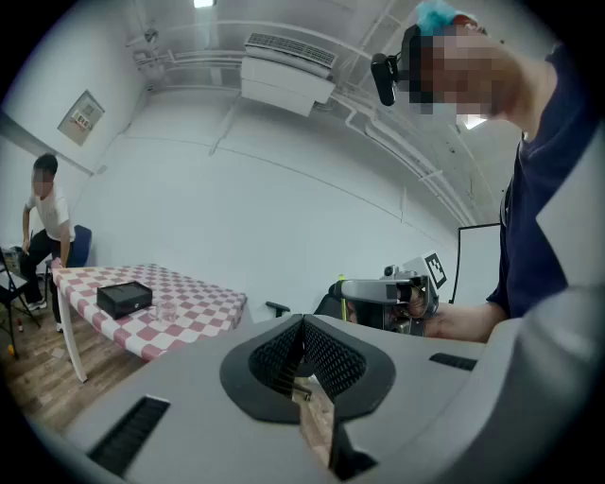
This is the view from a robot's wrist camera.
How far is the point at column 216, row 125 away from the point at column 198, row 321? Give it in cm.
It's about 202.0 cm.
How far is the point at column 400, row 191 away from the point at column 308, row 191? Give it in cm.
It's about 155.7 cm.
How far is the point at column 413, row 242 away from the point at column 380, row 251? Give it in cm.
It's about 78.9 cm.
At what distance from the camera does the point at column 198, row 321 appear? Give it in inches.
Maybe 21.7 in.
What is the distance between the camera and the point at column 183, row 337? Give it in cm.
Roughly 40.1 cm from the viewpoint.
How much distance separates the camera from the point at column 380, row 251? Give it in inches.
It's 67.4 in away.
